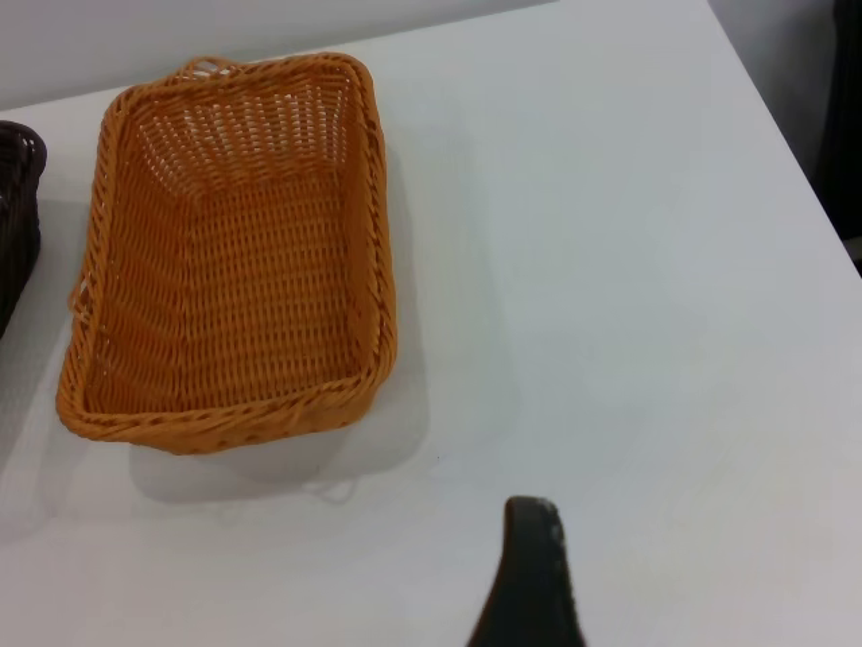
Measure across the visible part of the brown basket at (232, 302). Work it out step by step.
Actual span ≈ 19.6 cm
Edges: (84, 261), (388, 247)
Span in pixels = √((388 − 84)² + (261 − 247)²) = 304 px
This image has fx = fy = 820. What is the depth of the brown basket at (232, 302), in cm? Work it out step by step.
Distance = focal length × actual span / span in pixels = 820 × 19.6 / 304 = 52.9 cm
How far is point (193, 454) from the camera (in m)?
0.53
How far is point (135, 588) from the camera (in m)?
0.49
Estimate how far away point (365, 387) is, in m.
0.46
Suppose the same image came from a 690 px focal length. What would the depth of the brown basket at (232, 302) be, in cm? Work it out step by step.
Distance = focal length × actual span / span in pixels = 690 × 19.6 / 304 = 44.5 cm
